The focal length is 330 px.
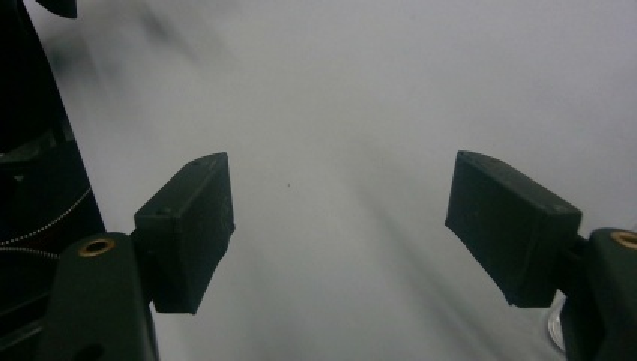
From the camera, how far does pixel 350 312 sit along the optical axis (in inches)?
5.97

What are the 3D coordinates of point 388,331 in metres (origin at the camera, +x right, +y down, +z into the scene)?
(0.031, 0.067, 0.144)

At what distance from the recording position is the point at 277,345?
0.155 meters

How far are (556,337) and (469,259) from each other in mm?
41

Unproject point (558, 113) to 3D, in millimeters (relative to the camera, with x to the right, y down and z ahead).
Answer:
(120, -33, 162)

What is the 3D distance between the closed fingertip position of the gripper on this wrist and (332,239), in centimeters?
6.1

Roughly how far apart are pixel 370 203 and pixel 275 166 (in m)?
0.063

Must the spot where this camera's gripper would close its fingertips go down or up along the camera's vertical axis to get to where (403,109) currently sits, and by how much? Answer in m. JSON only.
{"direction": "up", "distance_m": 0.048}

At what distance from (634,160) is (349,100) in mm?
140

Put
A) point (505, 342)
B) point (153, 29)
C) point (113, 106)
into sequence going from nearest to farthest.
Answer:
1. point (505, 342)
2. point (113, 106)
3. point (153, 29)

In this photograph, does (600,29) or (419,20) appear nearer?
(600,29)

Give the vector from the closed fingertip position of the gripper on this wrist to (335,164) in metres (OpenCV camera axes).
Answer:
(0.001, -0.015, 0.073)

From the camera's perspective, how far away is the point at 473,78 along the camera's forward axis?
0.183 m

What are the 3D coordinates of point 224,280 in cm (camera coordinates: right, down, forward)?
(-5.0, 5.4, 17.6)

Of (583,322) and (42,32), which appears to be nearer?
(583,322)

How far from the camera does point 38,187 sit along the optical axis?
0.909 feet

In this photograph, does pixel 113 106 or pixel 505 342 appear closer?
pixel 505 342

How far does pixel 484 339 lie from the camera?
0.435ft

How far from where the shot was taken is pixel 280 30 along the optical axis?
247 mm

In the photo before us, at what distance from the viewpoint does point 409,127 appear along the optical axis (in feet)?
0.598

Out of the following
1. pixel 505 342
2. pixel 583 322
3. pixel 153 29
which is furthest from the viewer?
pixel 153 29

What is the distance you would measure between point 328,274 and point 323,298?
0.038 ft

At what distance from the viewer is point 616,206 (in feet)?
0.453

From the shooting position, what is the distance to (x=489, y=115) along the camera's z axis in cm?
17.2

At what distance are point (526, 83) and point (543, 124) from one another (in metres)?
0.026

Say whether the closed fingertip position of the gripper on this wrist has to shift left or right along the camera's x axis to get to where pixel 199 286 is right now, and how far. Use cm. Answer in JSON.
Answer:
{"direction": "left", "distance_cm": 3.8}
